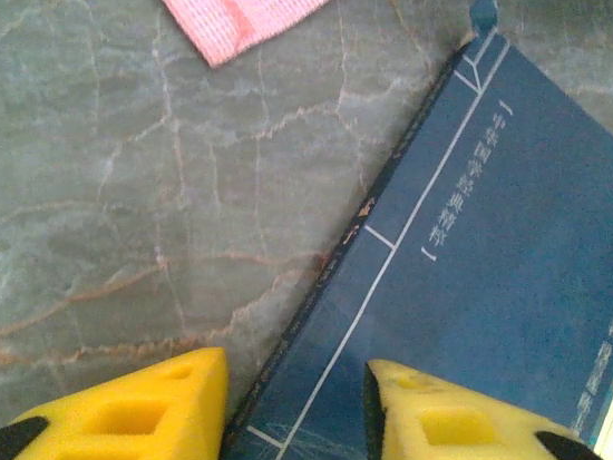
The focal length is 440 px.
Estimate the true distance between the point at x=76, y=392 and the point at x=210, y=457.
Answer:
Taking depth into account, the point at x=76, y=392 and the point at x=210, y=457 are 3.0 centimeters apart.
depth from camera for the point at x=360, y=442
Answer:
The distance from the camera to the point at x=360, y=442 comes out to 9.7 centimeters.
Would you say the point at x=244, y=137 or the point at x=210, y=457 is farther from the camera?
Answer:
Comparing the point at x=244, y=137 with the point at x=210, y=457, the object at greater depth is the point at x=244, y=137.
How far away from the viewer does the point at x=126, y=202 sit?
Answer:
The distance between the lens and the point at x=126, y=202 is 8.9 centimeters.
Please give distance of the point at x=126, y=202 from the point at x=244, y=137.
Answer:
distance from the point at x=126, y=202 to the point at x=244, y=137 is roughly 3.0 centimeters
